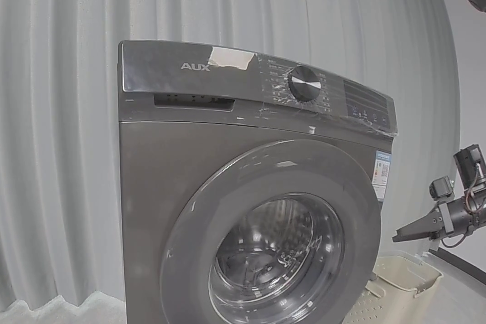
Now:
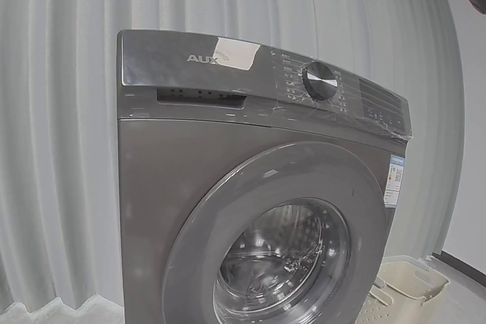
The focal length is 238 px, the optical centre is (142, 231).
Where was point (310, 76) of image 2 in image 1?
[295, 79]
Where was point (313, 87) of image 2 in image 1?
[297, 90]
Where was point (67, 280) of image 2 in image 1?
[69, 277]
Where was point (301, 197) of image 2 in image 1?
[292, 192]
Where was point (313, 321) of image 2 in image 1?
[308, 314]
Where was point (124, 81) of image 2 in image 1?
[124, 88]
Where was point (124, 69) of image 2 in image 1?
[124, 77]
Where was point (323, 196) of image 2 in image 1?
[310, 190]
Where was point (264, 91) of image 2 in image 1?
[251, 95]
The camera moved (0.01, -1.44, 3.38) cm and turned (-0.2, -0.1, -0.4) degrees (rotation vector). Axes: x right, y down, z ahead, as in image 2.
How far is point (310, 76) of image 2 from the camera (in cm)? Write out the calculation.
In image 1: (295, 79)
Lens distortion: too large to triangulate
Estimated depth ≈ 26.1 cm
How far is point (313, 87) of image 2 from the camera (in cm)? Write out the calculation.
In image 1: (297, 90)
Lens distortion: too large to triangulate
Estimated depth ≈ 26.3 cm
